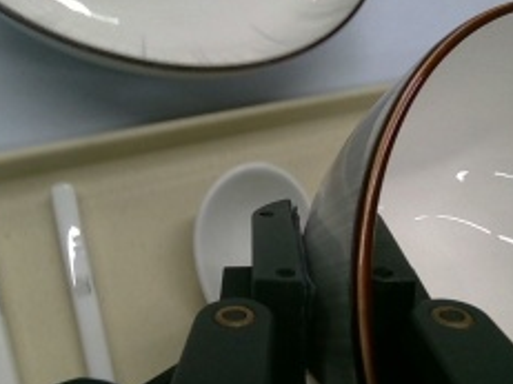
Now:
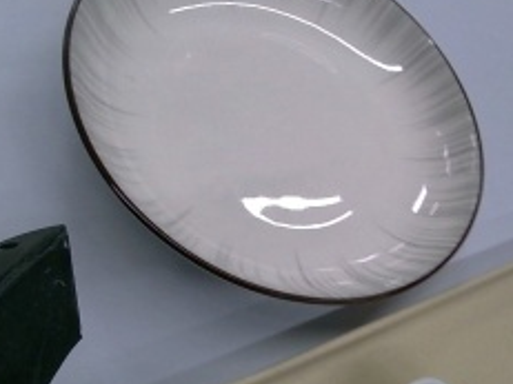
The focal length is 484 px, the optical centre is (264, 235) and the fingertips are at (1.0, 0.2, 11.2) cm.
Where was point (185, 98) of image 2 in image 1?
out of view
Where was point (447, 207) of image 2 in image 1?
out of view
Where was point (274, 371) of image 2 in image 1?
[86, 143]
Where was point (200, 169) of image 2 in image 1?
out of view
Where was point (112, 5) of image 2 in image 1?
out of view
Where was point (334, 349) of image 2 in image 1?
[166, 133]
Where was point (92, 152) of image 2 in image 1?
out of view
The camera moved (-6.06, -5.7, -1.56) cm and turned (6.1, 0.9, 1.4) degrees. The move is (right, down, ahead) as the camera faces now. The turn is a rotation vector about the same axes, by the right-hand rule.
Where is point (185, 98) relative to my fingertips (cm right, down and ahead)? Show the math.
Match in image 1: out of view, so can't triangulate
Depth ~ 20.6 cm
Right of the camera = (x - centre x) * depth / focal length = (185 - 264) * 20.6 / 484 = -3.4 cm
Down from the camera = (y - centre y) * depth / focal length = (98 - 235) * 20.6 / 484 = -5.8 cm
Offset = (right, down, depth) - fingertips = (-3.4, -5.8, 20.6) - (1.0, 0.2, 11.2) = (-4.4, -6.0, 9.4) cm
Between the fingers? no
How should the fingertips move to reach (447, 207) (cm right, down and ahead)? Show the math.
Match in image 1: out of view, so can't triangulate
Depth ~ 21.1 cm
Right of the camera = (x - centre x) * depth / focal length = (447 - 264) * 21.1 / 484 = 8.0 cm
Down from the camera = (y - centre y) * depth / focal length = (207 - 235) * 21.1 / 484 = -1.2 cm
Offset = (right, down, depth) - fingertips = (8.0, -1.2, 21.1) - (1.0, 0.2, 11.2) = (7.0, -1.4, 9.9) cm
Between the fingers? no
